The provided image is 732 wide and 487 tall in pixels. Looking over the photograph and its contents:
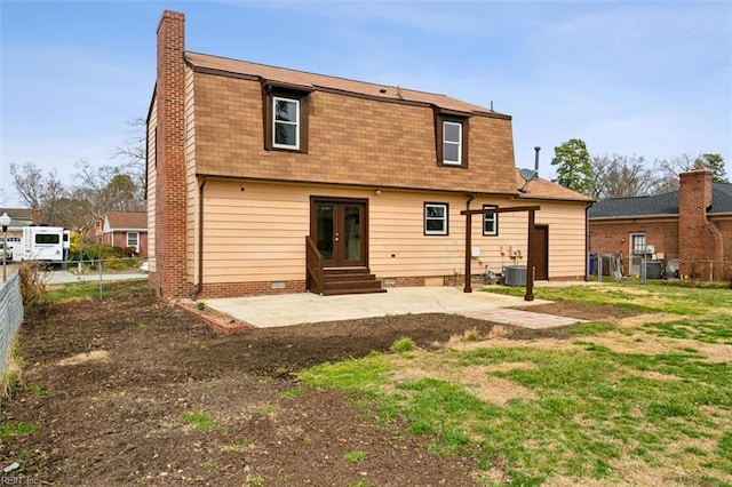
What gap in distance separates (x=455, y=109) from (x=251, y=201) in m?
7.58

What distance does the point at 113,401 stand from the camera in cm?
461

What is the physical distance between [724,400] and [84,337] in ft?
28.3

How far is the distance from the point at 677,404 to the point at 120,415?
16.3 feet

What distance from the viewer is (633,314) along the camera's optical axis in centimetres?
993

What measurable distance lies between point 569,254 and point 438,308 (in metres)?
9.90

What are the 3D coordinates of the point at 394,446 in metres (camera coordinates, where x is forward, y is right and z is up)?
(3.56, 0.21, -1.50)

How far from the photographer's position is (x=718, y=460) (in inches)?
129

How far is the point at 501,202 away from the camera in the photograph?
16578mm

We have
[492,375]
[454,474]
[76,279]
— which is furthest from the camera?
[76,279]

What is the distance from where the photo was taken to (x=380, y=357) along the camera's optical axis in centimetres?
622

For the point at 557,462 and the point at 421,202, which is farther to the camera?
the point at 421,202

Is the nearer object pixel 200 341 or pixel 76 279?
pixel 200 341

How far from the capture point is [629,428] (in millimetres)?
3863

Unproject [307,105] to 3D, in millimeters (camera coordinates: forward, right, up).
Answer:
(13312, -1623, 3798)

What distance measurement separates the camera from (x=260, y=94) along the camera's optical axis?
504 inches

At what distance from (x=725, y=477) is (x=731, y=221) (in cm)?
2433

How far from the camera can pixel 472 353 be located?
20.7ft

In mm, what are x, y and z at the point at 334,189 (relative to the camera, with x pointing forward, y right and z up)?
(13711, -893, 1542)

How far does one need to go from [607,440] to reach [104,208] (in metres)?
55.2

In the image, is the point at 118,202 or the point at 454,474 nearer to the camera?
the point at 454,474

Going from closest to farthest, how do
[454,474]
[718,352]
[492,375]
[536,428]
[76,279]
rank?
[454,474] → [536,428] → [492,375] → [718,352] → [76,279]

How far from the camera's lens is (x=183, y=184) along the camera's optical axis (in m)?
12.6
